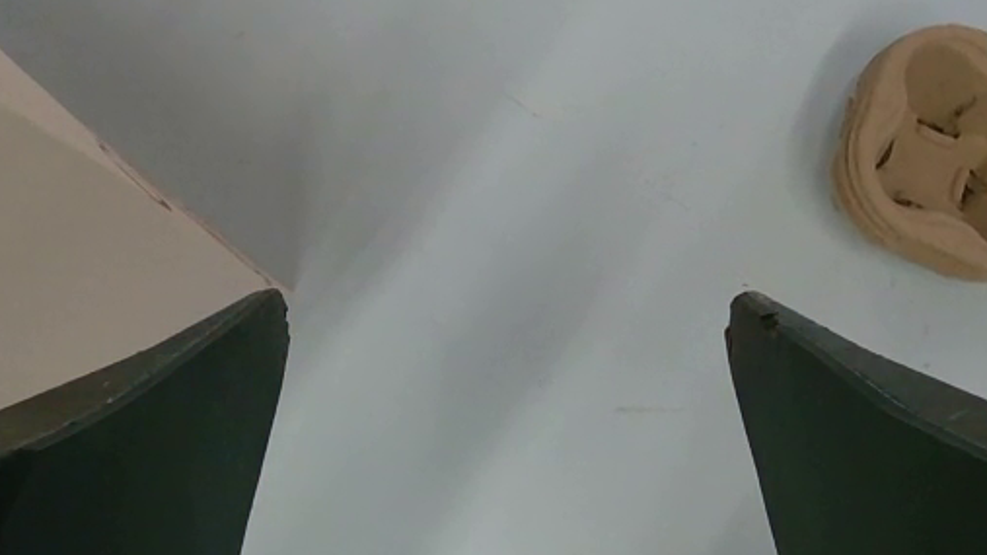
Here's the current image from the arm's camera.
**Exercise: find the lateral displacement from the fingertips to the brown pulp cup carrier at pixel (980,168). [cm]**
For the brown pulp cup carrier at pixel (980,168): 23.1 cm to the right.

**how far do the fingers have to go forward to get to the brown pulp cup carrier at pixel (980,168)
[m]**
0.172 m.

